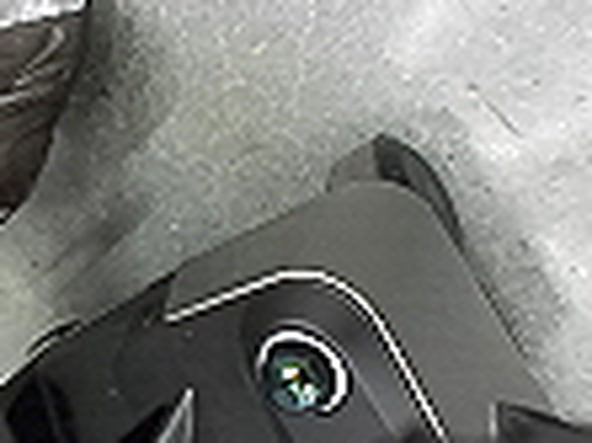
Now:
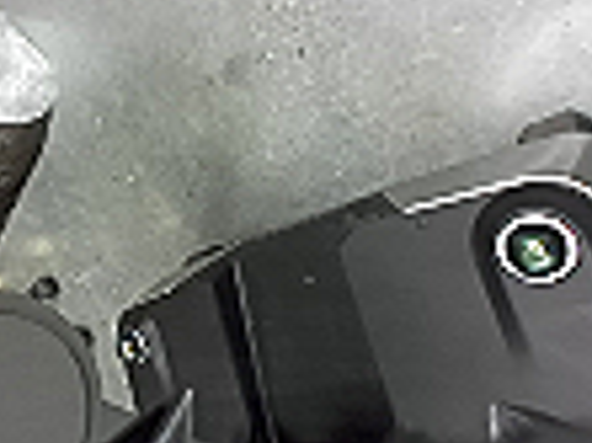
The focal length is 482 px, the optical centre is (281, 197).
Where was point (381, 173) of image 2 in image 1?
[216, 221]
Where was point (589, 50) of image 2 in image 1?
[394, 60]
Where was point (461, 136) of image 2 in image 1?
[287, 170]
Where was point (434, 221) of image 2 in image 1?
[199, 329]
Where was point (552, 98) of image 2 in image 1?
[367, 119]
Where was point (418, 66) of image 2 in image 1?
[228, 95]
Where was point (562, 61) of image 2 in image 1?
[371, 75]
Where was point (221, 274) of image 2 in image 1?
[22, 391]
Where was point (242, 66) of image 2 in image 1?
hidden
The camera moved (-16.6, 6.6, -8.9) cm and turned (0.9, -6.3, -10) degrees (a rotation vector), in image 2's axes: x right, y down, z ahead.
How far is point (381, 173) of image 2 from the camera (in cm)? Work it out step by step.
Match in image 1: (216, 221)
Lens distortion: small
With the camera's turn undone = (216, 221) rotated by (-0.9, 6.3, 10) degrees = (265, 221)
Disparity in x = 265 - 381 = -116 px
Pixels from centre = 265 - 281 = -16 px
Depth = (focal length * move right - pixels from centre * move ahead) / disparity = (482 * (-16.6) - (-16) * (-8.9)) / (-116) = (-8001.2 - 142.4) / (-116) = -8143.6 / (-116) = 70.2 cm
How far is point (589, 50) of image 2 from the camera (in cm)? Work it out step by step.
Match in image 1: (394, 60)
Lens distortion: small
With the camera's turn undone = (394, 60) rotated by (-0.9, 6.3, 10) degrees = (473, 90)
Disparity in x = 473 - 589 = -116 px
Pixels from centre = 473 - 281 = 192 px
Depth = (focal length * move right - pixels from centre * move ahead) / disparity = (482 * (-16.6) - 192 * (-8.9)) / (-116) = (-8001.2 - (-1708.8)) / (-116) = -6292.4 / (-116) = 54.2 cm
